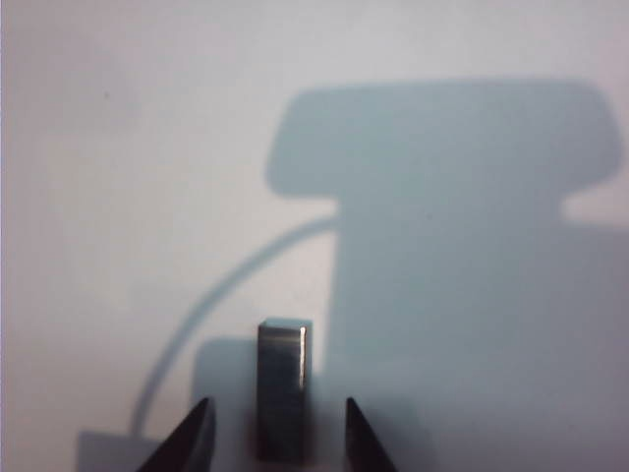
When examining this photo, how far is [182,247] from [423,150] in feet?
0.224

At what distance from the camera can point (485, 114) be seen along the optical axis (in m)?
0.106

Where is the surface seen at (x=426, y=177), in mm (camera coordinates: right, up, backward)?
(26, 14, -109)

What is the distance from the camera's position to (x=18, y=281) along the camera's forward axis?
132mm

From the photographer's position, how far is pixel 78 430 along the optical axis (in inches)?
5.08

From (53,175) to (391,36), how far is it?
101 mm

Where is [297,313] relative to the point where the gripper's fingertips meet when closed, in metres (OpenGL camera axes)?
(0.003, 0.017, -0.020)

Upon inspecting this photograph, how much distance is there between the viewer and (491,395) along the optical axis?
107 millimetres

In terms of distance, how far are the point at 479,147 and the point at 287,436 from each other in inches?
3.33

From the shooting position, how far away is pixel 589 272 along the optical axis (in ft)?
0.337

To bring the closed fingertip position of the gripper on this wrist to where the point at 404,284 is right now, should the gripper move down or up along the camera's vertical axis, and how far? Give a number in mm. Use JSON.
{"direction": "up", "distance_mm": 25}

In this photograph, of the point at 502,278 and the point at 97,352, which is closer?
the point at 502,278

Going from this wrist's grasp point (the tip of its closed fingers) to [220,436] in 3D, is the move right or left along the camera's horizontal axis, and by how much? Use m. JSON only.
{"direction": "left", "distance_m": 0.018}

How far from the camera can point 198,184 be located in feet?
0.396

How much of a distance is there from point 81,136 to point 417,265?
99 millimetres

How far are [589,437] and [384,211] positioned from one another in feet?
0.231

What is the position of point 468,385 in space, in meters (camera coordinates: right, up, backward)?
(0.036, -0.037, -0.108)

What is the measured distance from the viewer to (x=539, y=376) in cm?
10.5

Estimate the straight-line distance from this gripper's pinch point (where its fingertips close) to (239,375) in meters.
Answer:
0.027

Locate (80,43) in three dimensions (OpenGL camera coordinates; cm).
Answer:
(-6.8, 5.4, -12.6)

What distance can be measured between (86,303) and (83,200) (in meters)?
0.029

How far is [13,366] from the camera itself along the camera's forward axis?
133mm

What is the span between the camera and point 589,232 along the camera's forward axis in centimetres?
10.3

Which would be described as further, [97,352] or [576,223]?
[97,352]

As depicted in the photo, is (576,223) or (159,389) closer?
(576,223)
